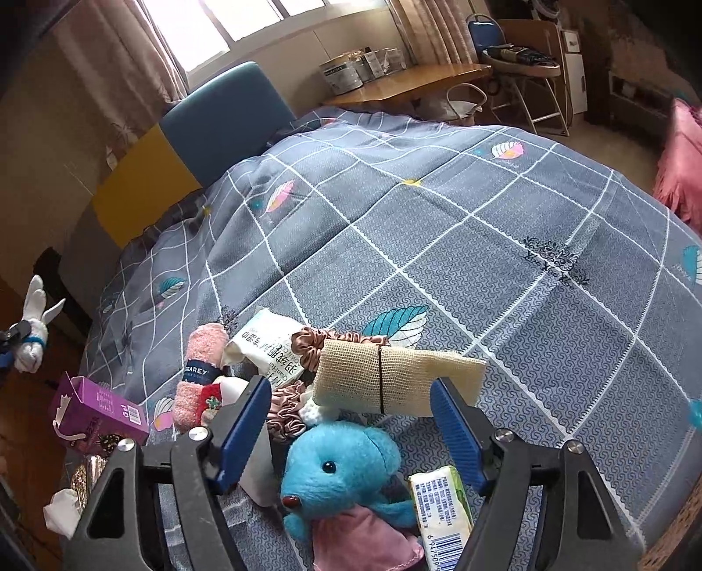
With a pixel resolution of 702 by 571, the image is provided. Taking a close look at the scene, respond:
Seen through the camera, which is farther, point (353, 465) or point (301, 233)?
point (301, 233)

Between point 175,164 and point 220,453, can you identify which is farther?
point 175,164

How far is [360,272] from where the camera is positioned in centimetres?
28.3

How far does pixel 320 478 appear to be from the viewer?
12.3cm

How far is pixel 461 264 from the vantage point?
0.771 feet

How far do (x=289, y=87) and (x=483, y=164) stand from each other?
1008mm

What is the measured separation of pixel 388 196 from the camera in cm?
32.0

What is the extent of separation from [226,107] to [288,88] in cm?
39.6

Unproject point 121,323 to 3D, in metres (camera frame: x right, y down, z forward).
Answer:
(-0.541, 0.039, 0.472)

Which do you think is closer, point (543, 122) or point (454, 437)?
point (454, 437)

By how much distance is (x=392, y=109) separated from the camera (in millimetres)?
603

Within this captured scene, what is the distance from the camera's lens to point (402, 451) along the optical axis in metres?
0.168

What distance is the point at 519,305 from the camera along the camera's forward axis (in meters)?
0.189

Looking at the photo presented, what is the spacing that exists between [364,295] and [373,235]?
84 mm

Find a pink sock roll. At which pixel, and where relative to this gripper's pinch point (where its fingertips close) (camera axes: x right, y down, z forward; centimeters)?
(198,374), offset (-16.3, 3.5, 12.2)

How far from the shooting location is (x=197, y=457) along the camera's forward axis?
0.060m

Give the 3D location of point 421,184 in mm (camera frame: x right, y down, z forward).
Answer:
(94, -159, 318)

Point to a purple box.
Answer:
[99, 413]

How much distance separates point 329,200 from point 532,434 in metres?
0.354

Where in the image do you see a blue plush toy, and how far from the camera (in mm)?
(347, 475), 127 mm

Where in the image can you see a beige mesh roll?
(395, 382)
